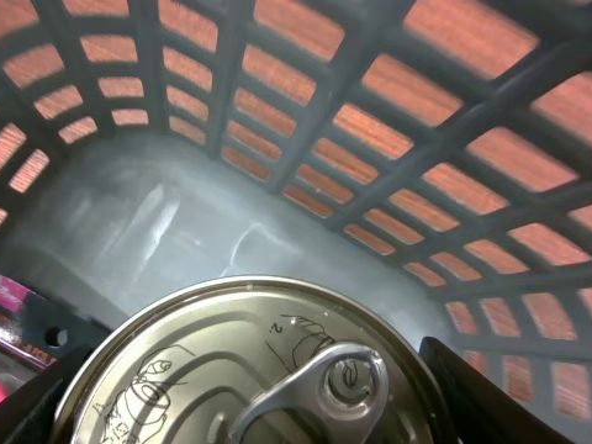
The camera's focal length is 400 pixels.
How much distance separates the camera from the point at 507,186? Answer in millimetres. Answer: 123 millimetres
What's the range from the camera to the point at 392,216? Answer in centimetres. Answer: 17 centimetres
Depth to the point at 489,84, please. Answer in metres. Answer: 0.10 metres
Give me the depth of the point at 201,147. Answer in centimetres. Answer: 20 centimetres
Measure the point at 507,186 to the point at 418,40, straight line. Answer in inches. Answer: 2 inches
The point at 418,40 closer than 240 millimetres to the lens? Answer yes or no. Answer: yes
